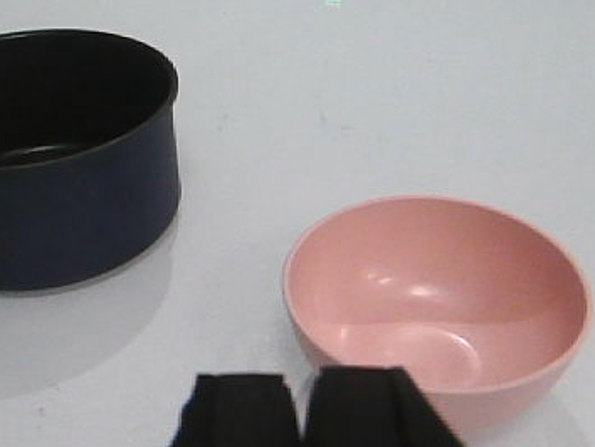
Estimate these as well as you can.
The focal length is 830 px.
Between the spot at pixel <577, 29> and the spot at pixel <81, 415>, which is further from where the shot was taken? The spot at pixel <577, 29>.
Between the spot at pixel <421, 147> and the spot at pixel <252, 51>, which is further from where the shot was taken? The spot at pixel <252, 51>.
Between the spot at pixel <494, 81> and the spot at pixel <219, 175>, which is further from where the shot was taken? The spot at pixel <494, 81>.
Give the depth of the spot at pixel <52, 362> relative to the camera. 0.411 metres.
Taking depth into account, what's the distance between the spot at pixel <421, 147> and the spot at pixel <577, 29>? 0.258 metres.
